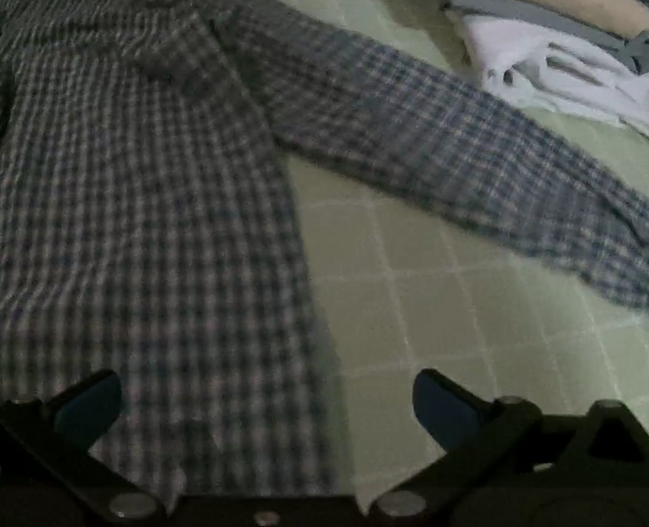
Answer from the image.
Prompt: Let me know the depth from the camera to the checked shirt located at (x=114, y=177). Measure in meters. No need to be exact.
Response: 0.23

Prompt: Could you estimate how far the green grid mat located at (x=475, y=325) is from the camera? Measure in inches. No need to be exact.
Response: 8

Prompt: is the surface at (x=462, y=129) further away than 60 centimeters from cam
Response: No

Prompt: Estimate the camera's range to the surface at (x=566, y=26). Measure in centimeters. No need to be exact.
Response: 28

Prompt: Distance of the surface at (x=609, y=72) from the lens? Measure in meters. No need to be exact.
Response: 0.30

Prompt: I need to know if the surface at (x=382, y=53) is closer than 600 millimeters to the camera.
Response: Yes

